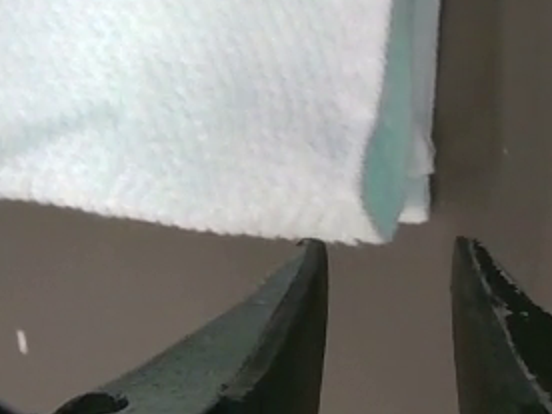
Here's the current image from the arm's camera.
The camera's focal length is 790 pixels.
How far off is pixel (115, 209) from whoever took this picture?
Answer: 0.223 metres
Next: pixel (177, 211) or pixel (293, 335), which is closer to the camera?
Answer: pixel (293, 335)
Estimate depth: pixel (337, 395).
Answer: 0.229 metres
What depth would a depth sensor at the camera report for pixel (131, 397)?
Answer: 0.081 metres
Work out how far pixel (339, 403) is from the camera's viewpoint.
Answer: 0.229 metres
Distance of pixel (303, 107) from the lens?
Answer: 0.185 metres
I'm wondering how far pixel (115, 209) is from pixel (303, 107).
Answer: 0.067 metres
